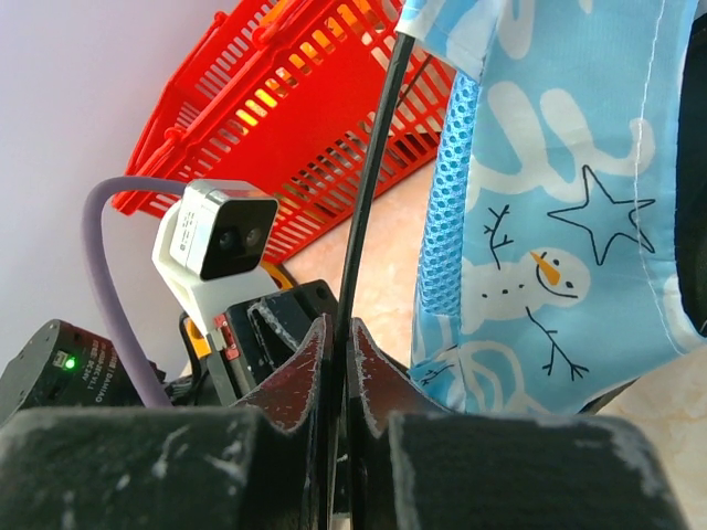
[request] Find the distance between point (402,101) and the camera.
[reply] 44.8 cm.
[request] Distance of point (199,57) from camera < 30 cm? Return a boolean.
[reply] False
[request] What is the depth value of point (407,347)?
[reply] 42.1 cm.
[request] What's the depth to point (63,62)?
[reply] 60.7 cm.
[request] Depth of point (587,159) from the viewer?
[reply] 12.5 cm.
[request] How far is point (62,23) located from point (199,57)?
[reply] 18.2 cm.
